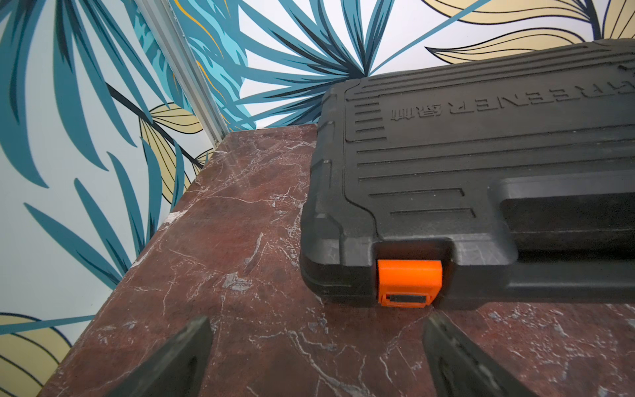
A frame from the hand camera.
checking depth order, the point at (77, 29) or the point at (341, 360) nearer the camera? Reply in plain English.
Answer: The point at (341, 360) sits closer.
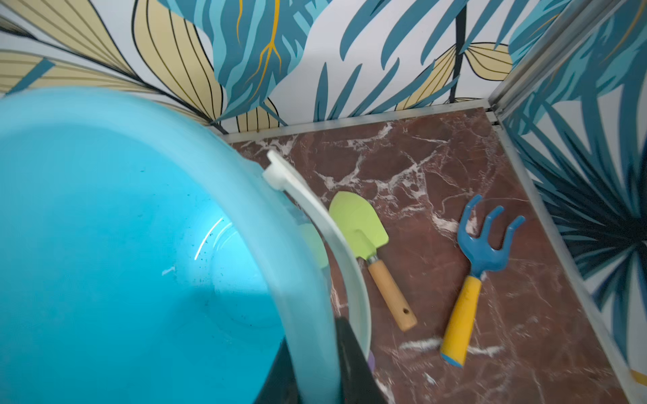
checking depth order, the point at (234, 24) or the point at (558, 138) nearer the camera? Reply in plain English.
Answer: The point at (234, 24) sits closer.
